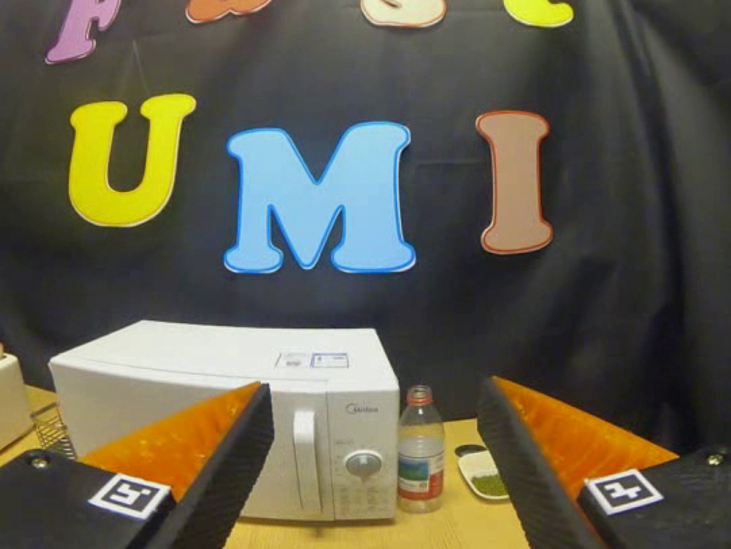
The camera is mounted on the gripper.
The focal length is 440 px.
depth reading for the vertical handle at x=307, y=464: 41.0 centimeters
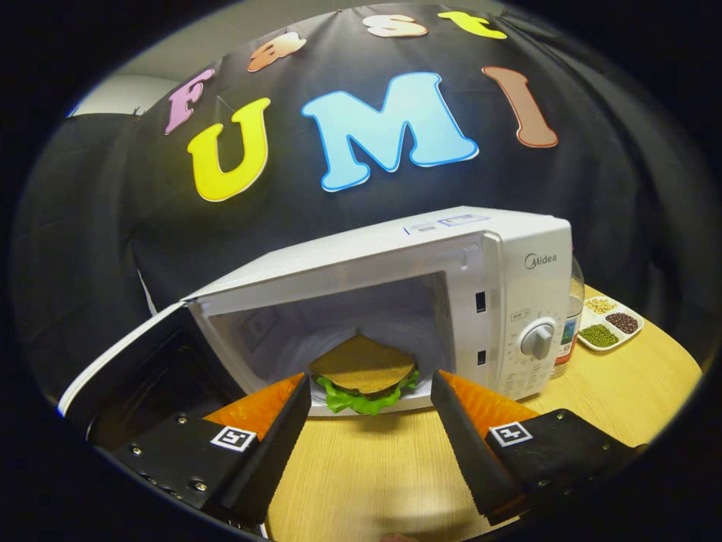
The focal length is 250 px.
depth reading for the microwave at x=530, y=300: 15.5 centimeters
